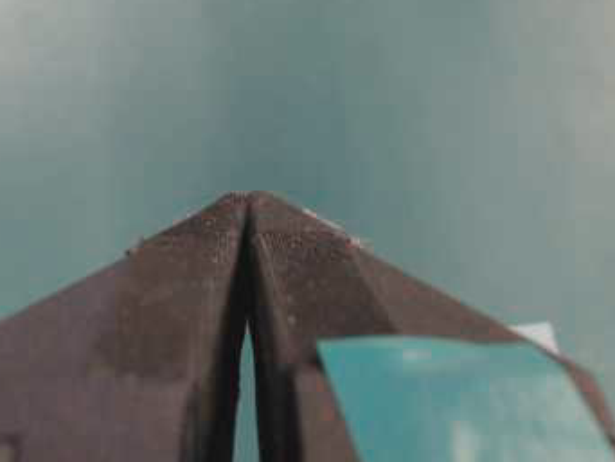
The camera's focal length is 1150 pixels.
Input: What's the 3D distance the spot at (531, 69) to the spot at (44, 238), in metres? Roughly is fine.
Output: 0.19m
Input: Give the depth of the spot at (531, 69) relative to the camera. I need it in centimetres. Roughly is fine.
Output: 43cm
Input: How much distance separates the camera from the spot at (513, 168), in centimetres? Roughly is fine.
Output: 40cm
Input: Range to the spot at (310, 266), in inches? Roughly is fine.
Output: 5in
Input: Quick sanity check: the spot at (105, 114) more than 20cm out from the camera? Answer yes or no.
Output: yes
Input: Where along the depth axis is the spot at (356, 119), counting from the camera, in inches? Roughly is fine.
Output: 16in
